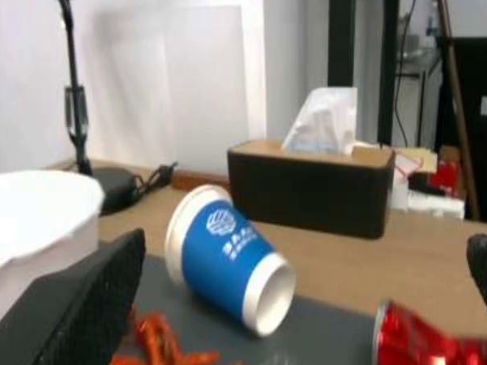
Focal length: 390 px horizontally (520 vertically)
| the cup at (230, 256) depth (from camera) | 360 millimeters |
